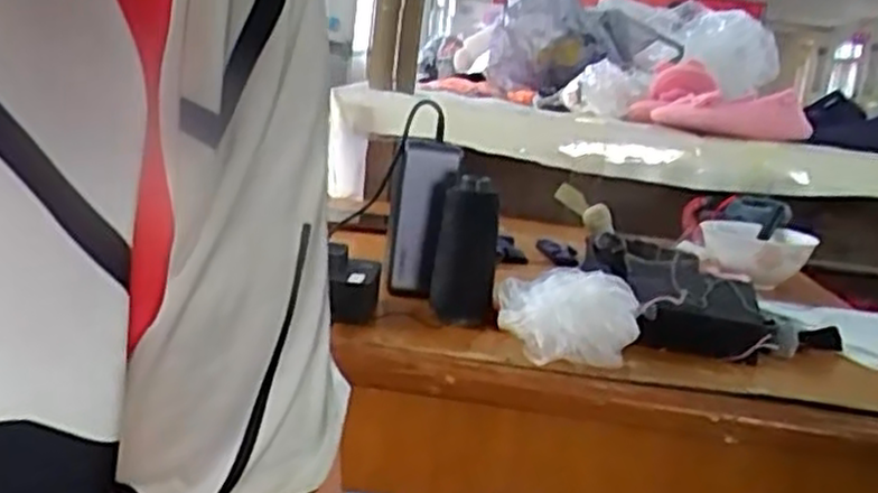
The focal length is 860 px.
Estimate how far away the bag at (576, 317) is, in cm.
63.0
